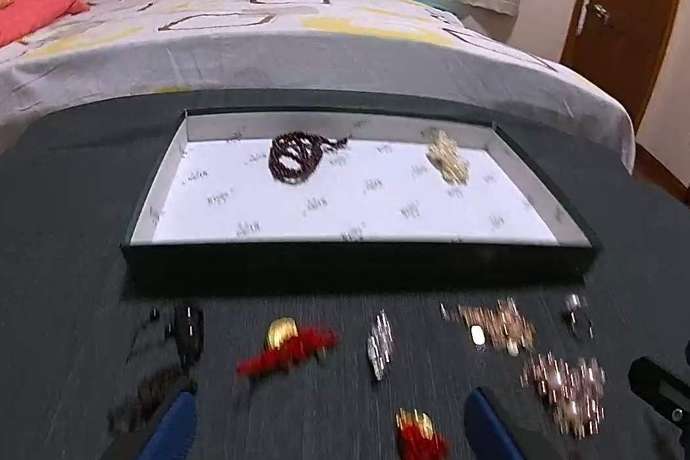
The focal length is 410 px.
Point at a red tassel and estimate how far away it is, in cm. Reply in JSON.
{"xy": [311, 339], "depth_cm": 20.9}
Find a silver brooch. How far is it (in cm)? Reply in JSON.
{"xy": [380, 339], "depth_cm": 21.4}
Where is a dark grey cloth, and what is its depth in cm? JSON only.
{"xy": [33, 310], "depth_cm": 21.0}
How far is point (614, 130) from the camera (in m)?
0.60
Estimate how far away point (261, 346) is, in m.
0.21
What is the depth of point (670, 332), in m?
0.25
